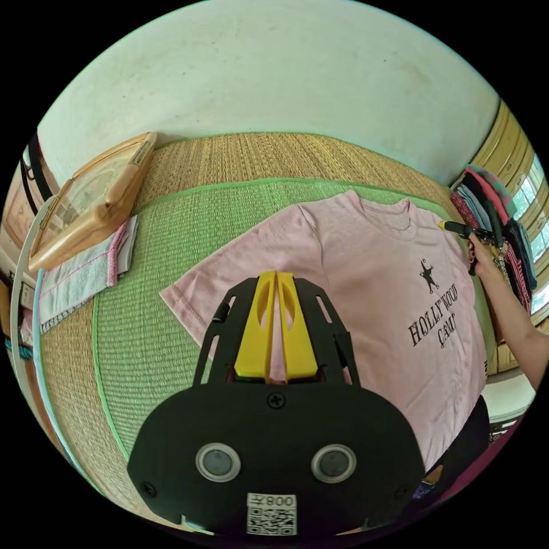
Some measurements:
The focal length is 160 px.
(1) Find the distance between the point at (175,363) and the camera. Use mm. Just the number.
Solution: 183
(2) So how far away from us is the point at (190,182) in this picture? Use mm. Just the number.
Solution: 304
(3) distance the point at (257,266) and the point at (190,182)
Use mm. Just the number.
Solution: 273
